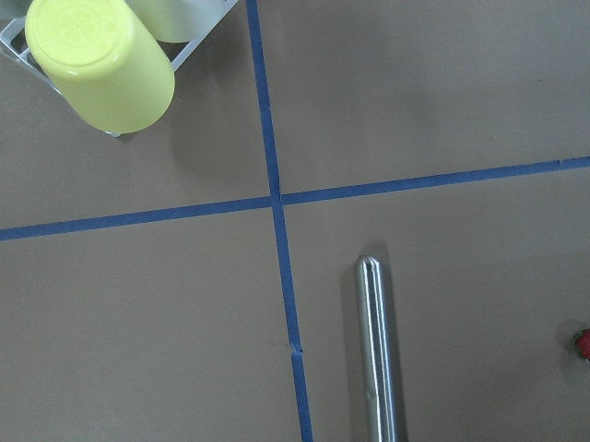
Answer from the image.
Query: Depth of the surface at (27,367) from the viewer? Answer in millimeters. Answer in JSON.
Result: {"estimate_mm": 375}
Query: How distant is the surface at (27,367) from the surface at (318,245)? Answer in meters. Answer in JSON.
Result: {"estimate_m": 0.278}
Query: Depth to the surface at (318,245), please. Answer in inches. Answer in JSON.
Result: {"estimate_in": 15.2}
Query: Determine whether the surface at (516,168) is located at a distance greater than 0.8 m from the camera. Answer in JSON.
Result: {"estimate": false}
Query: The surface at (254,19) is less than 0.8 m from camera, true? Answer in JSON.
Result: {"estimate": true}
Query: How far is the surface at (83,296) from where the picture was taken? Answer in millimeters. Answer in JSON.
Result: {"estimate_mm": 378}
